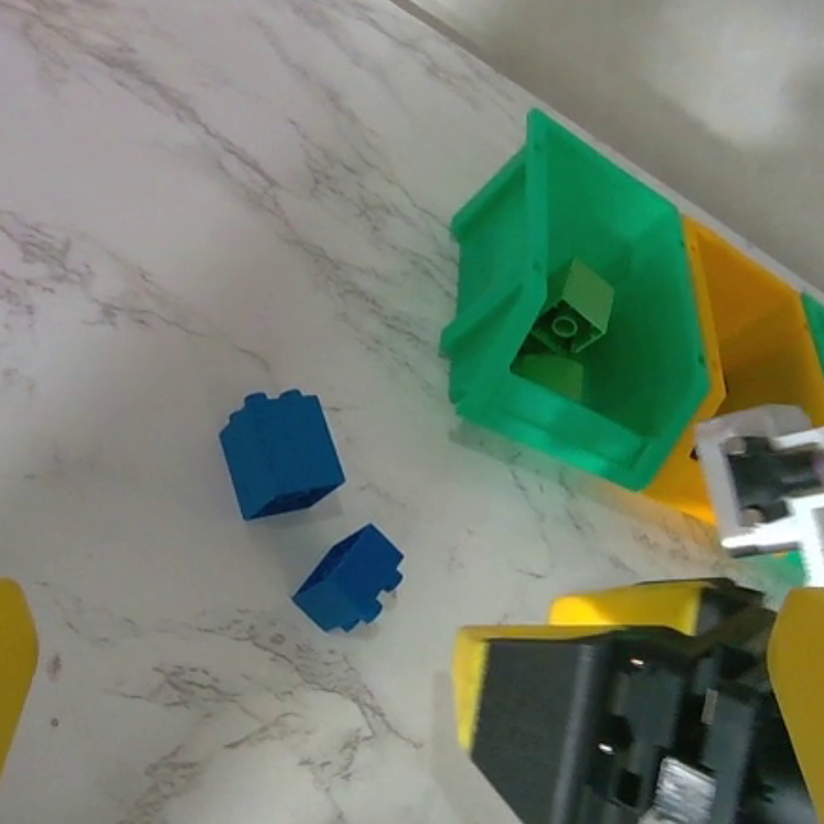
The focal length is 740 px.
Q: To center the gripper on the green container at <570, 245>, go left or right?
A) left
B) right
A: B)
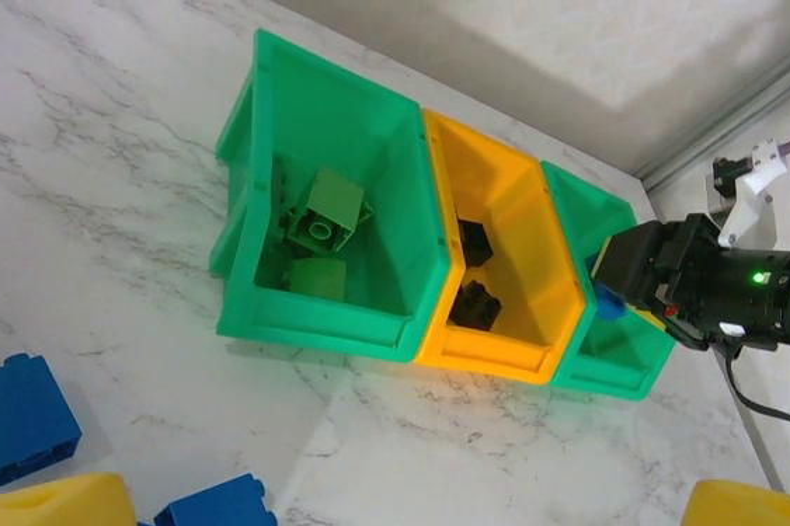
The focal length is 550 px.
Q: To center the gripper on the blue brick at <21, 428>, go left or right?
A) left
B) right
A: A)
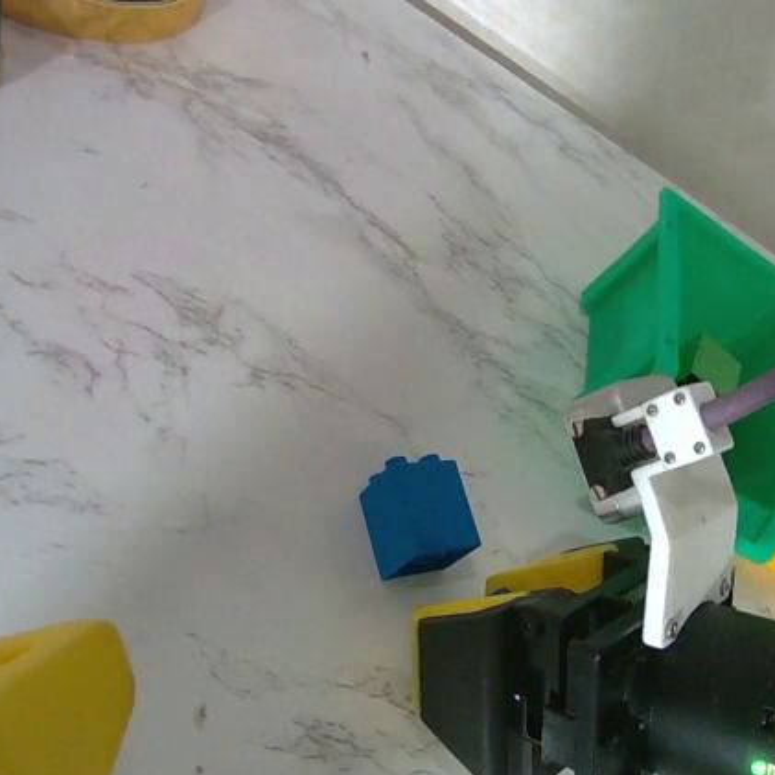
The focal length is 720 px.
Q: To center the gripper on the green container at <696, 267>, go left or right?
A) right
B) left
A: A)
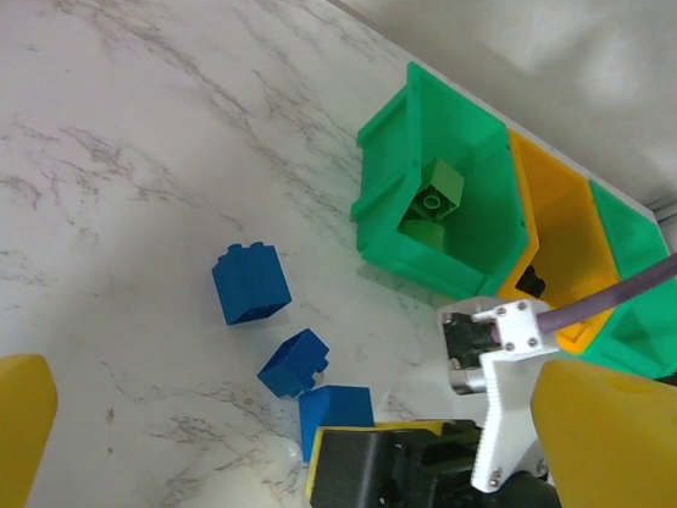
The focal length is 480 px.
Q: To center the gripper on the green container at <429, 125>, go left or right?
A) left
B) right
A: B)
